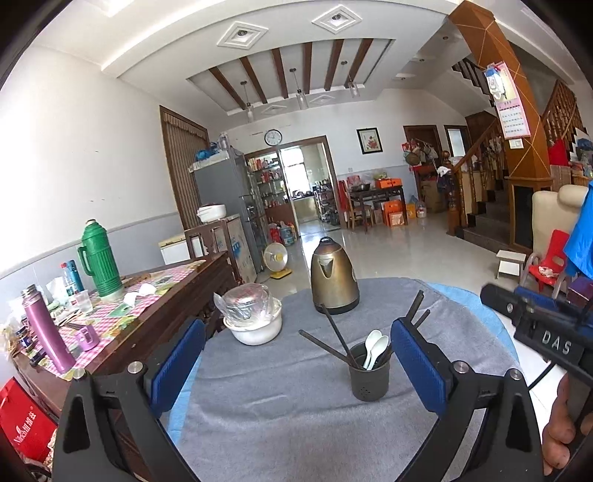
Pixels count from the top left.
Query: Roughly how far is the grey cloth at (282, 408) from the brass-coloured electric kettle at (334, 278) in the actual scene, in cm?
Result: 40.0 cm
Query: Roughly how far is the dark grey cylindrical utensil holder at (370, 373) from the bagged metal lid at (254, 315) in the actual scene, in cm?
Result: 35.6 cm
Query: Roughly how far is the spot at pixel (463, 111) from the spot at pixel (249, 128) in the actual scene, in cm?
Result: 504.1 cm
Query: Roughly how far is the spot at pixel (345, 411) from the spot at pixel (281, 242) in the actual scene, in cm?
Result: 399.0 cm
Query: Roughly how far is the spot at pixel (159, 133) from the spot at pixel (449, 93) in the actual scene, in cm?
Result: 550.8 cm
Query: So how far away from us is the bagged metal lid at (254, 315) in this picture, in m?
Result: 0.595 m
